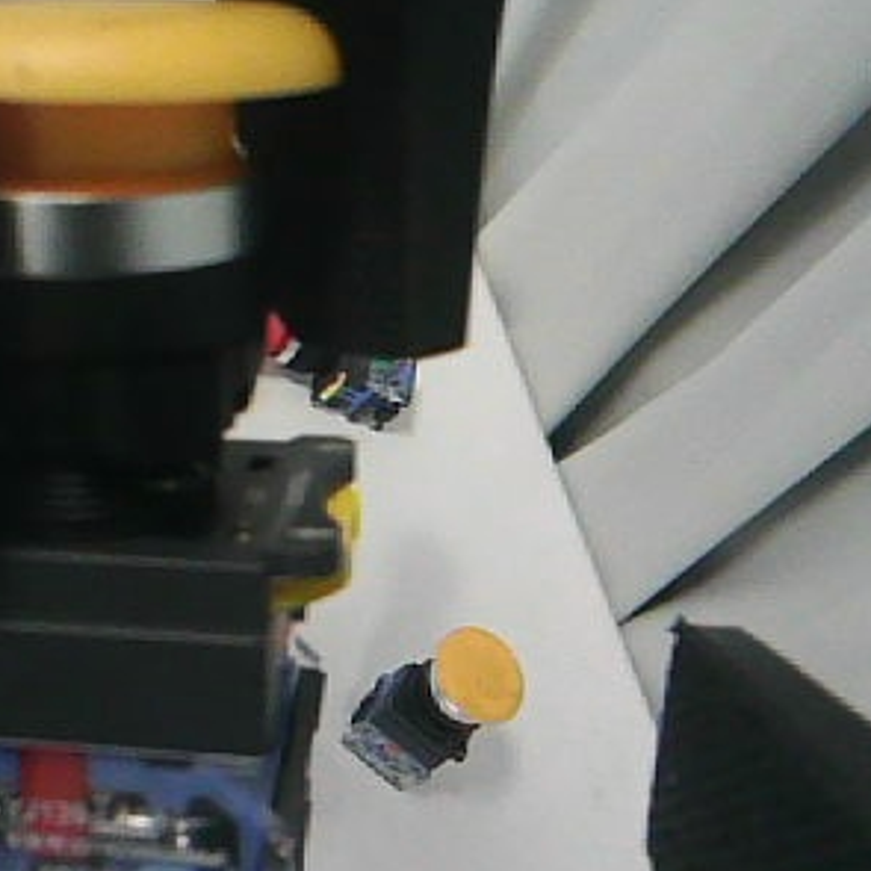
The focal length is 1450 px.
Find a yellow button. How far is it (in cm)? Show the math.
Location: (476, 665)
Edges: (479, 630), (479, 721)
Apparent size = 721 - 630 = 91 px
True size: about 3.5 cm
Distance = focal length * true size / apparent size = 1450 * 3.5 / 91 = 55.8 cm
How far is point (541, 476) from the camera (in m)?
0.740
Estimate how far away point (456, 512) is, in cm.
70.0
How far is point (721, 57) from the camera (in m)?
0.639
